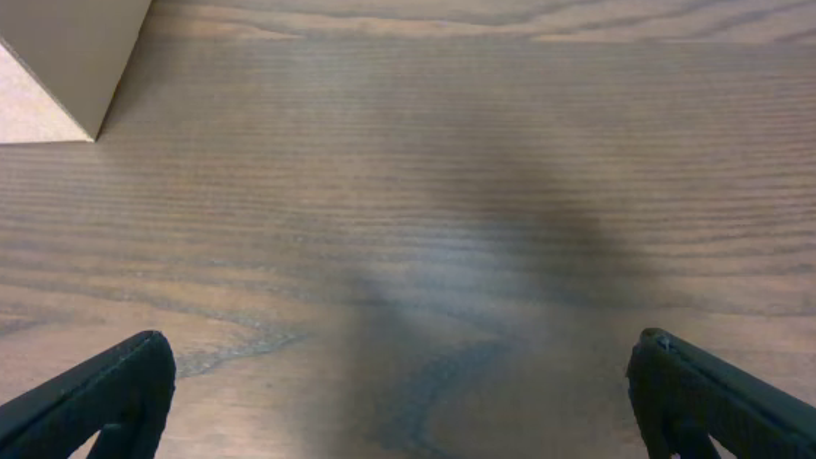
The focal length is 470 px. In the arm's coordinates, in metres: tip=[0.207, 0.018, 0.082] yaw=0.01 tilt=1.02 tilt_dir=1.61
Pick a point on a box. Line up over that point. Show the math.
Box: at (35, 35)
Where the gripper would land: (405, 432)
Error right in the picture ≈ -0.164 m
Error up in the picture ≈ 0.150 m
Picture right, in the arm's axes = (cos(yaw), sin(yaw)) = (cos(0.01), sin(0.01)) = (1.000, 0.010)
Picture up, in the arm's axes = (-sin(yaw), cos(yaw)) = (-0.010, 1.000)
Move = error right * picture right + error up * picture up = -0.164 * (1.000, 0.010) + 0.150 * (-0.010, 1.000) = (-0.166, 0.148) m
Goal = tip + move = (0.207, 0.018) + (-0.166, 0.148) = (0.041, 0.166) m
Distance to move = sqrt((-0.166)^2 + 0.148^2) = 0.222 m
Lined up already (within 0.02 m)? 0.222 >= 0.02, so no
